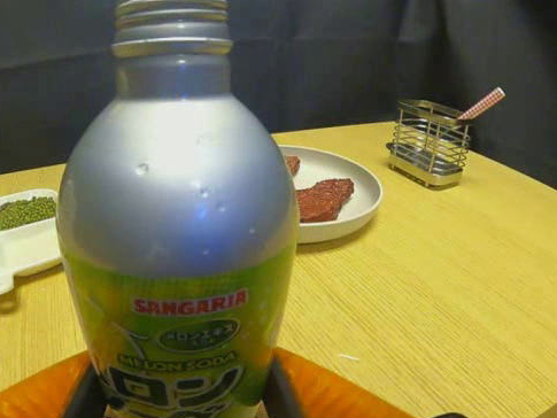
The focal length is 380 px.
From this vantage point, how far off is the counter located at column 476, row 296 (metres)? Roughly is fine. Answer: Around 0.27m.
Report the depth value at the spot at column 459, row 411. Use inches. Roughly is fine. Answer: It's roughly 7in from the lens.
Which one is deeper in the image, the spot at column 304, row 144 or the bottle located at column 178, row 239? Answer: Probably the spot at column 304, row 144.
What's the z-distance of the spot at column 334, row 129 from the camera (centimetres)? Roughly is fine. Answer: Roughly 67cm from the viewpoint.
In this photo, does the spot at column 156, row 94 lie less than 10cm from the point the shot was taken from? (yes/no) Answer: Yes.
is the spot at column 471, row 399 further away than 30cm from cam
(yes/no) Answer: No.
